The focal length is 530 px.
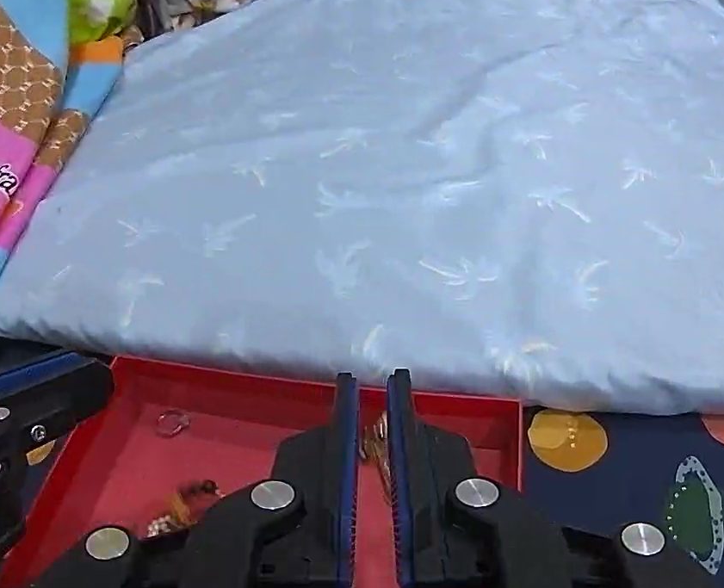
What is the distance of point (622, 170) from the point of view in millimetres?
416

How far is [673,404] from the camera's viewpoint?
0.890 ft

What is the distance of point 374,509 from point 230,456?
93 millimetres

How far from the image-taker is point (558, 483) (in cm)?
26.7

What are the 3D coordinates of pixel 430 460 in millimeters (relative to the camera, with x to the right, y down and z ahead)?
(12, 30, 91)

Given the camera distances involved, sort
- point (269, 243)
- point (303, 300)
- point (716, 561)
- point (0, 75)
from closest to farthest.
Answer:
point (716, 561) → point (303, 300) → point (269, 243) → point (0, 75)

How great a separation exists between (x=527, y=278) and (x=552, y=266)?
0.022 metres

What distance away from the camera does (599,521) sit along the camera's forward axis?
247 millimetres

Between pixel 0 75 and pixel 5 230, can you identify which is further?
pixel 0 75

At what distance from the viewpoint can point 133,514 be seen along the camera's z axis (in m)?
0.278

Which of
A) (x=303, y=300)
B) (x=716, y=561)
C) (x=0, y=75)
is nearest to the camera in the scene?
(x=716, y=561)

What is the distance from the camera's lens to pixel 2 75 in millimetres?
480

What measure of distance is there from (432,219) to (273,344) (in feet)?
0.497

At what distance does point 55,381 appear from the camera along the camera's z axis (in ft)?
0.463

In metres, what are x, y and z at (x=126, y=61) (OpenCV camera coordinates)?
(-0.370, -0.357, 0.719)

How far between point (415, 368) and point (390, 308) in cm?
4.9

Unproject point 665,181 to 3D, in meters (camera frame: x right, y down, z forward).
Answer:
(0.261, -0.094, 0.399)

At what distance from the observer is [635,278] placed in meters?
0.323

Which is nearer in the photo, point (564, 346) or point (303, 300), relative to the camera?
point (564, 346)

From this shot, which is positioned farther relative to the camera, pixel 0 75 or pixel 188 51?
pixel 188 51

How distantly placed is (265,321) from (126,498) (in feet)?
0.474

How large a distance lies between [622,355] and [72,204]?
0.478m

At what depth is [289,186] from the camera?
0.437 metres
